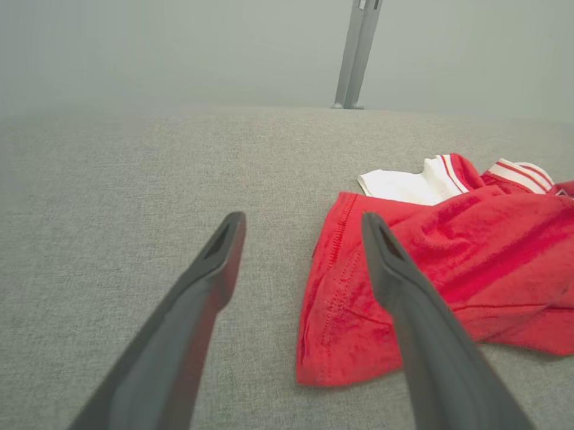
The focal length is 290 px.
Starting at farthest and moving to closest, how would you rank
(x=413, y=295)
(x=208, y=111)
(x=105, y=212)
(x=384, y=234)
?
(x=208, y=111)
(x=105, y=212)
(x=384, y=234)
(x=413, y=295)

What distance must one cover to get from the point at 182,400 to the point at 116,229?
0.196 m

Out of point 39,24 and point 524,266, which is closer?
point 524,266

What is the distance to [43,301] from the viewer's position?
182 mm

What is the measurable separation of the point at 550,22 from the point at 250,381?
113.0cm

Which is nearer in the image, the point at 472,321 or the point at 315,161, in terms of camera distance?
the point at 472,321

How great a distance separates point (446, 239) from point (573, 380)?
0.396ft

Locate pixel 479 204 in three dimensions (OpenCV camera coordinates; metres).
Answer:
(0.138, -0.007, 0.203)

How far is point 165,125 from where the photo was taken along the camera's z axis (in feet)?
1.122

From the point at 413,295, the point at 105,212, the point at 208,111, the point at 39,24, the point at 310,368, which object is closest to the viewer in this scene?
the point at 413,295

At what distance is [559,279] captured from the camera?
0.523 feet

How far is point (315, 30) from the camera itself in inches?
25.11

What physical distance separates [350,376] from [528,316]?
110 mm

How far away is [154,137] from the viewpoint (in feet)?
1.057

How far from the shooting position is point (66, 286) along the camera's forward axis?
189 mm

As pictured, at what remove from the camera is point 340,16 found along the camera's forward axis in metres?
0.628

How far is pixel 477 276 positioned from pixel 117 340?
22.4 cm

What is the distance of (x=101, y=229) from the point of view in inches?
8.82

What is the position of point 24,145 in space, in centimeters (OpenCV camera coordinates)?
(-27.4, -7.3, 29.9)

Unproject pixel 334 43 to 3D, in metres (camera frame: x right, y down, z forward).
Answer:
(0.113, -0.407, 0.670)

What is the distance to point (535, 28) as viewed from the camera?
739 millimetres

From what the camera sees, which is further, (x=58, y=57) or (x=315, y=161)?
(x=58, y=57)

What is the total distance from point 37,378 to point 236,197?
0.172 metres
